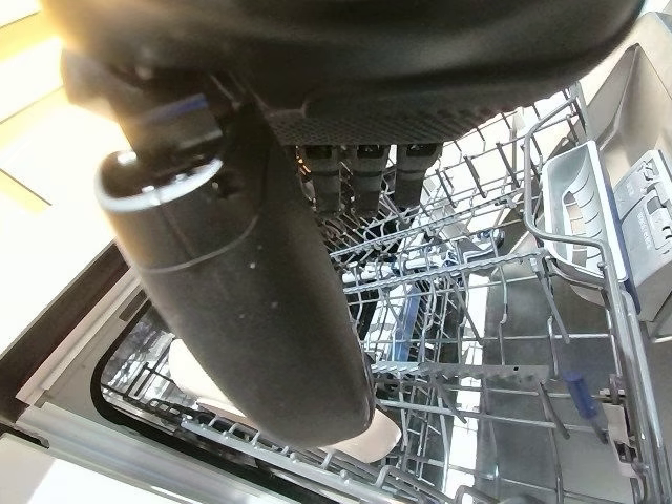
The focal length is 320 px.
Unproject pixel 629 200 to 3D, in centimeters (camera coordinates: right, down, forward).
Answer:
(25.6, -5.3, 27.8)

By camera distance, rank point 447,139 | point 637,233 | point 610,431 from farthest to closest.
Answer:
point 637,233, point 610,431, point 447,139

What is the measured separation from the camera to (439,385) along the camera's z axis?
233 millimetres

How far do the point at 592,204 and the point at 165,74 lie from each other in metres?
0.351

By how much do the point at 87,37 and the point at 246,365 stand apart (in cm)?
5.9

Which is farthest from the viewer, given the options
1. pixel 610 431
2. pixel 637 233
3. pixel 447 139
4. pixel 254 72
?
pixel 637 233

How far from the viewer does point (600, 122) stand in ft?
1.368

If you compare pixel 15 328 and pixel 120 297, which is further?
pixel 120 297

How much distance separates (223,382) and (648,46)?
0.498 meters

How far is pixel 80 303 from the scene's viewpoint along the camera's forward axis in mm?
263

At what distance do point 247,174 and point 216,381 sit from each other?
0.050 meters

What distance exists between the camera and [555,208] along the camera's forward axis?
295 mm

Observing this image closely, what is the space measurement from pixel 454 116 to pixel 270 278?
4.8cm

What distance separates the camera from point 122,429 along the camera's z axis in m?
0.279

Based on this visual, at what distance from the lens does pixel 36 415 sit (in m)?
0.237

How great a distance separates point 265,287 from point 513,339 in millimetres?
279

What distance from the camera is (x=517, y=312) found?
0.949 feet

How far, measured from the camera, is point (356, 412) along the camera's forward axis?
0.094m

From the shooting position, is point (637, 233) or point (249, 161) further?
point (637, 233)

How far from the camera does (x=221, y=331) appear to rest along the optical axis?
0.063 meters

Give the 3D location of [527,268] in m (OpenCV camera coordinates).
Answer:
(0.185, 0.007, 0.307)

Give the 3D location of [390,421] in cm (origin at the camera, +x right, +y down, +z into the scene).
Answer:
(4.1, 12.0, 23.9)

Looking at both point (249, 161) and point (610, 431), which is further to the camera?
point (610, 431)
